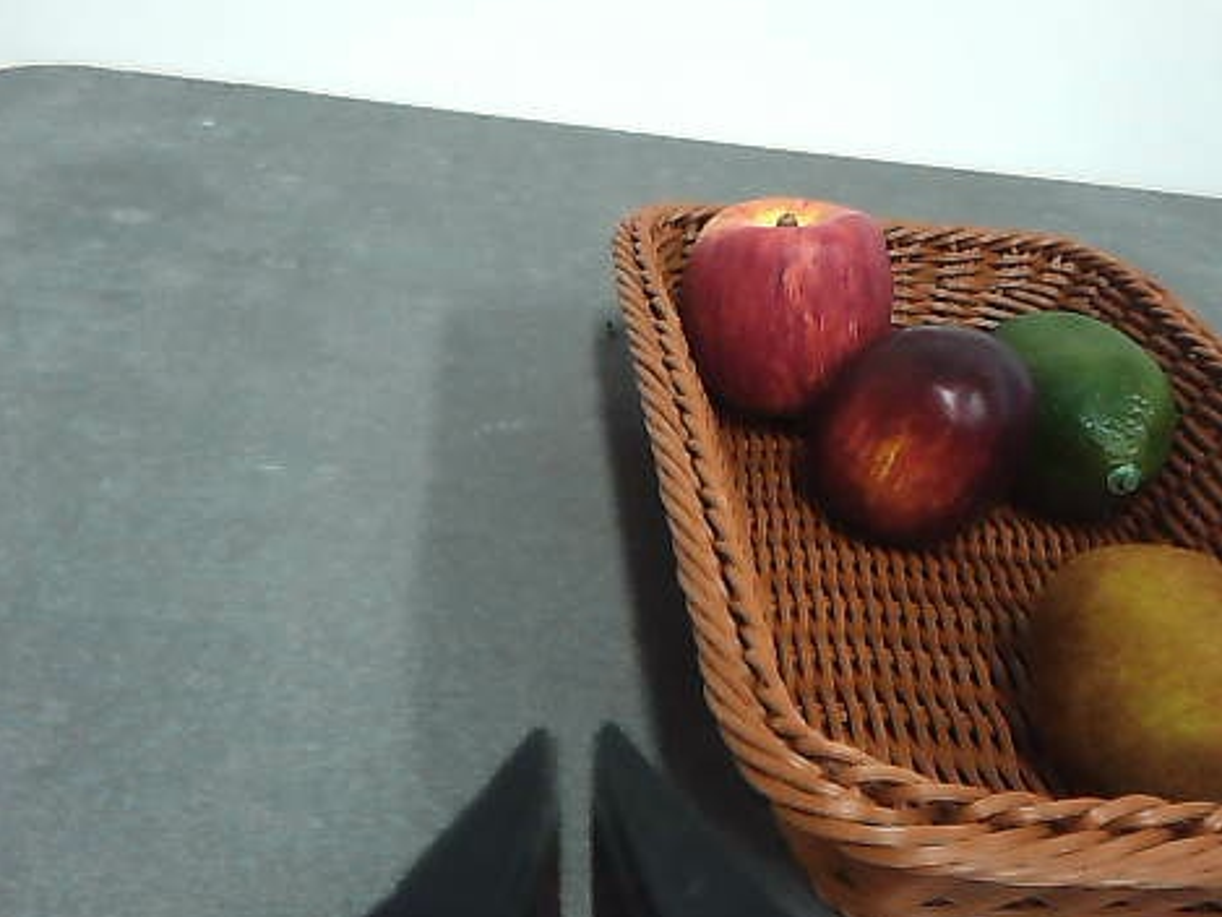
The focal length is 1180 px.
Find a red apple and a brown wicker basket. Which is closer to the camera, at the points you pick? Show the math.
Red apple: pixel (785, 293), depth ≈ 36.4 cm
Brown wicker basket: pixel (861, 665), depth ≈ 30.5 cm
Depths: 30.5 < 36.4
Closer to the camera: brown wicker basket
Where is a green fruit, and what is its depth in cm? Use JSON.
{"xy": [1106, 418], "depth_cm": 34.7}
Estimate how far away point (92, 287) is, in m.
0.446
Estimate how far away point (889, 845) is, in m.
0.197
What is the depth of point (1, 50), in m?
0.663
